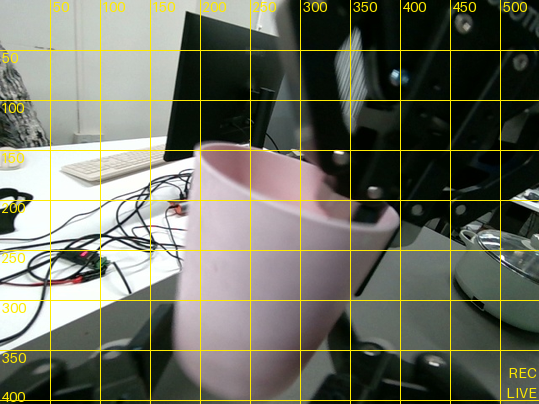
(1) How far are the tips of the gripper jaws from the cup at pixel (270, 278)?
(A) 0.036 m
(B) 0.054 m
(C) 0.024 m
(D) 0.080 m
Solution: (D) 0.080 m
